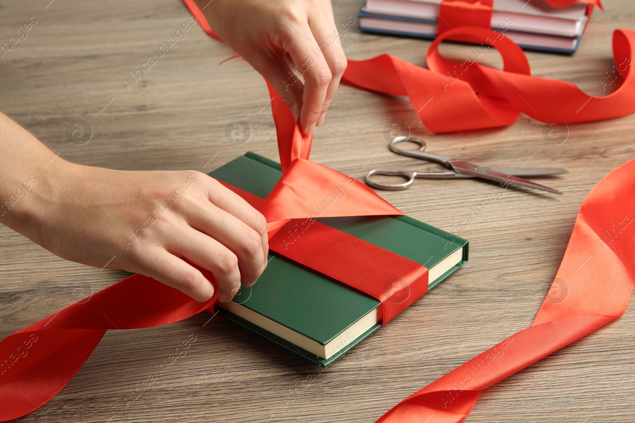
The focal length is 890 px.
What is the Euclidean distance between the scissors @ (x=457, y=169) and the green hardcover book @ (x=321, y=296)?
A) 568 mm B) 941 mm C) 343 mm D) 207 mm
D
Compute the depth of the green hardcover book @ (x=321, y=296) in camera coordinates.
A) 412 mm B) 181 mm C) 273 mm D) 622 mm
D
How far away from the viewer does the scissors @ (x=457, y=169) sit?
A) 1089 mm B) 764 mm
B
Point (x=260, y=141) — depth?
A) 442 mm B) 835 mm C) 234 mm
B
Find the distance between point (x=377, y=339) and the camera.
A) 625 mm B) 346 mm
A
Estimate how far point (x=377, y=339) lies from point (x=260, y=141) in the physical scene.
A) 279 mm B) 193 mm
A
Compute the depth of point (x=366, y=199) in camera coordinates.
A) 1446 mm B) 700 mm
B
How far are point (x=578, y=245) and point (x=366, y=199) from each other?
A) 374 mm B) 562 mm C) 166 mm D) 249 mm
C
